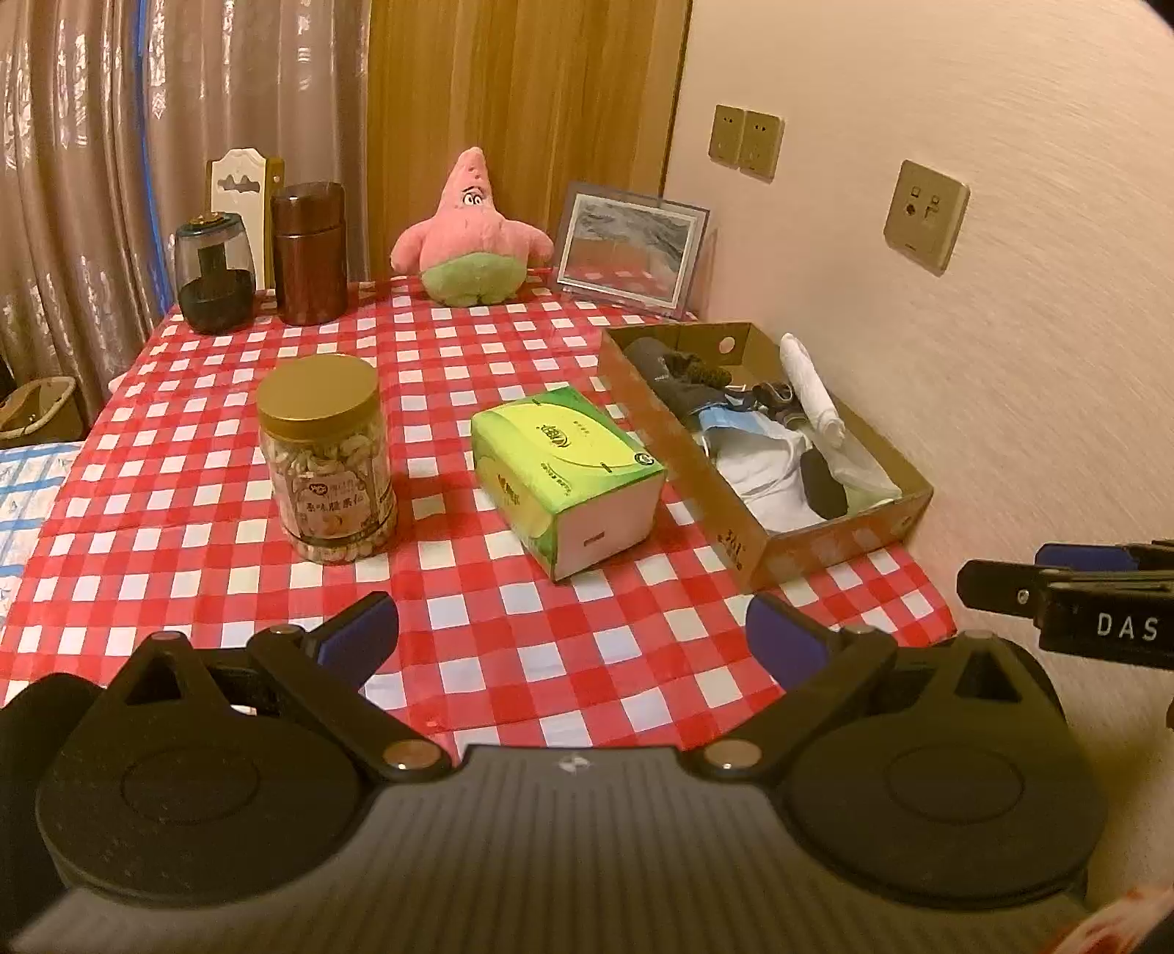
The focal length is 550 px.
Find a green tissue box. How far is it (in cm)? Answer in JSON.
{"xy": [569, 476], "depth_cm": 37.3}
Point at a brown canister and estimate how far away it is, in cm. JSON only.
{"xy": [307, 252], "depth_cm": 64.3}
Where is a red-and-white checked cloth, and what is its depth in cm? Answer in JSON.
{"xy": [478, 608], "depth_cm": 38.1}
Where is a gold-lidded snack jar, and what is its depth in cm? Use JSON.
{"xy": [328, 459], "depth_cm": 34.6}
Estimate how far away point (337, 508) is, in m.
0.369
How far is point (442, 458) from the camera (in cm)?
50.6
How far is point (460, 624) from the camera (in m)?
0.368
